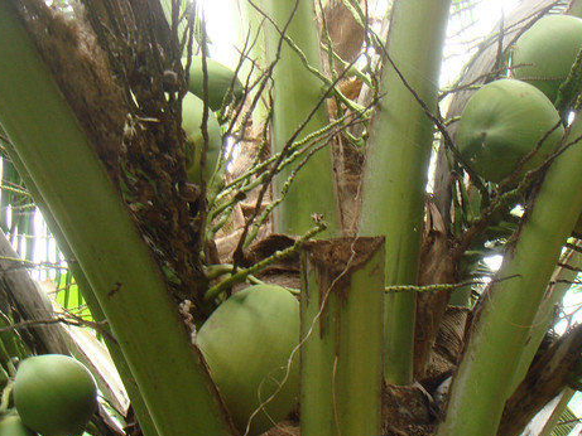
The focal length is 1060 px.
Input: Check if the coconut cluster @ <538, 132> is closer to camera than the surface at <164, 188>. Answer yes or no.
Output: No
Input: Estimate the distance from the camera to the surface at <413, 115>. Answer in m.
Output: 2.03 meters
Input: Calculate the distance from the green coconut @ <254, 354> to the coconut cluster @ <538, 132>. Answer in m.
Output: 0.64 meters
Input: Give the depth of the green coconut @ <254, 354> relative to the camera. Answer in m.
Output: 1.65 meters
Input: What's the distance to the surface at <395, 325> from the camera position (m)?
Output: 2.01 meters
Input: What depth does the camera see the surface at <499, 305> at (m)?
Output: 1.86 meters
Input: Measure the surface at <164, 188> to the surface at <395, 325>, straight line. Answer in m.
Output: 0.60 meters
